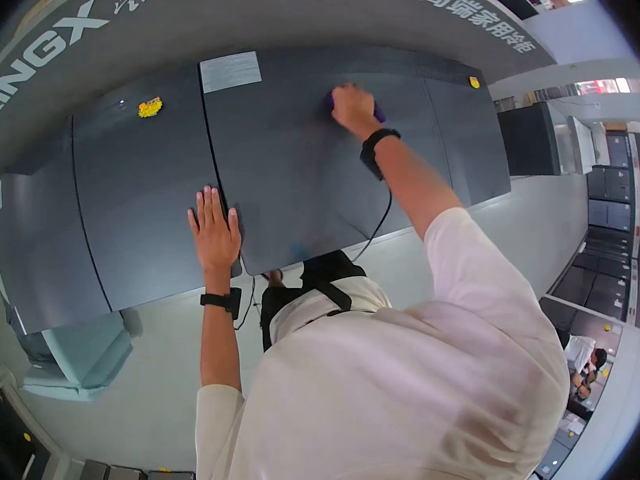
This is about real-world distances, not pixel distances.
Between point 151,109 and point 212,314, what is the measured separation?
46.2cm

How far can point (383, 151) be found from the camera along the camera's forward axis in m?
0.366

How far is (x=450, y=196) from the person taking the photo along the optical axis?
30.0 cm

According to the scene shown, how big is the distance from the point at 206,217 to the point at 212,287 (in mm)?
140

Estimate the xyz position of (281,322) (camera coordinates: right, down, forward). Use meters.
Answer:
(-0.088, 0.190, 0.541)

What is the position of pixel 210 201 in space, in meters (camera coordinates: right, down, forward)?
(-0.218, -0.079, 0.455)

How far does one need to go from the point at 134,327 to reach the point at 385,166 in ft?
5.230

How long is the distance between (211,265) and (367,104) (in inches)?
17.61

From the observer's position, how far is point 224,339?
1.321ft

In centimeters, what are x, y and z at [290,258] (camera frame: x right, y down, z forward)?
(-6.5, 4.1, 54.4)

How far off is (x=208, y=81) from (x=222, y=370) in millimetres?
596

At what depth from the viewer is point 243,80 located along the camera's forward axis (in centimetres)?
44.2

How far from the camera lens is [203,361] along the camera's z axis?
364mm

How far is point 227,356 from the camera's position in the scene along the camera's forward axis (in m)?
0.387

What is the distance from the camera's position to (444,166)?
634 millimetres

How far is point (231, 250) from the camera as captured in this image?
46.9cm

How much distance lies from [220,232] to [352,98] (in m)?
0.377

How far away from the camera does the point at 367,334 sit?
0.981 ft
